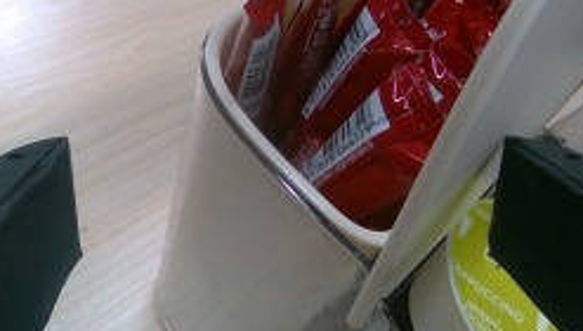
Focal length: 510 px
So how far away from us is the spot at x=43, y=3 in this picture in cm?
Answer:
Roughly 31.2 cm.
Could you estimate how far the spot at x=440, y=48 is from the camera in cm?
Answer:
Roughly 13.3 cm.
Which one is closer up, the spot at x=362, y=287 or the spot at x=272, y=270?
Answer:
The spot at x=362, y=287.
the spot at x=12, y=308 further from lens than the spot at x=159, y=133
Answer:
No.
